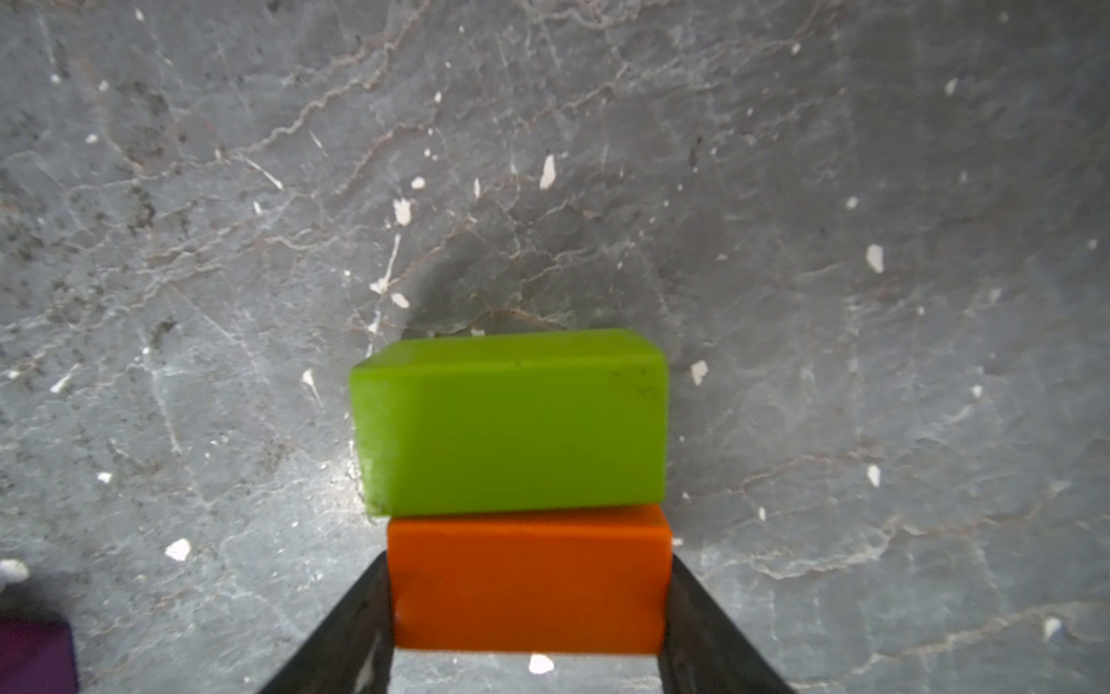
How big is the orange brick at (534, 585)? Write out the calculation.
Physical size ≈ 5.8 cm
Edges: (392, 593), (668, 578)
Size in the image = √((668 − 392)² + (593 − 578)²) = 276 px
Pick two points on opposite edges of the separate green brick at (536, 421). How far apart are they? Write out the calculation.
Physical size ≈ 6.0 cm
Edges: (355, 431), (666, 414)
Size in the image = √((666 − 355)² + (431 − 414)²) = 311 px
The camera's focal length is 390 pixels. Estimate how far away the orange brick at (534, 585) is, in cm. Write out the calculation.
Distance = focal length × physical size / size in the image = 390 × 5.8 / 276 = 8.2 cm
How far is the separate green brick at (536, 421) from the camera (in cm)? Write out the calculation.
Distance = focal length × physical size / size in the image = 390 × 6.0 / 311 = 7.5 cm
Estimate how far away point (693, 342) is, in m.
0.10
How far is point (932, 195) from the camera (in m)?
0.10
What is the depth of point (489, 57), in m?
0.09
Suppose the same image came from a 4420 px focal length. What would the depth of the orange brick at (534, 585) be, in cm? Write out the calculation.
Distance = focal length × physical size / size in the image = 4420 × 5.8 / 276 = 92.9 cm
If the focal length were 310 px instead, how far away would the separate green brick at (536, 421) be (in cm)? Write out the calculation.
Distance = focal length × physical size / size in the image = 310 × 6.0 / 311 = 6.0 cm
